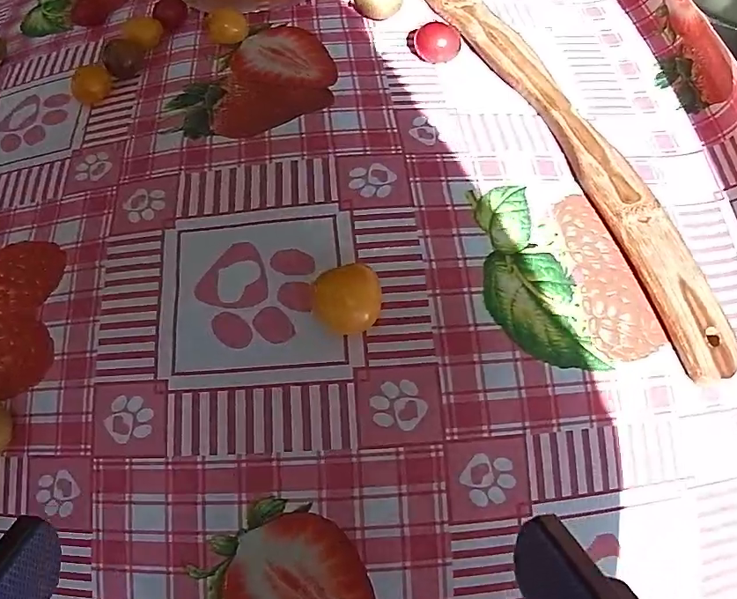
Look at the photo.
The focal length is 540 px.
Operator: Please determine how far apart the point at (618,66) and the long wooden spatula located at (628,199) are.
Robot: Approximately 0.099 meters.
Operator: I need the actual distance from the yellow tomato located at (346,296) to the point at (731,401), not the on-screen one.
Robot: approx 0.166 meters
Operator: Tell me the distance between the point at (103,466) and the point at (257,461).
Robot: Roughly 0.058 meters in a straight line.
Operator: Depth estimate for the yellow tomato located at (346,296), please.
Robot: Around 0.182 meters.
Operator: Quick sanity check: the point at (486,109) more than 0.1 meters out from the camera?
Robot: Yes
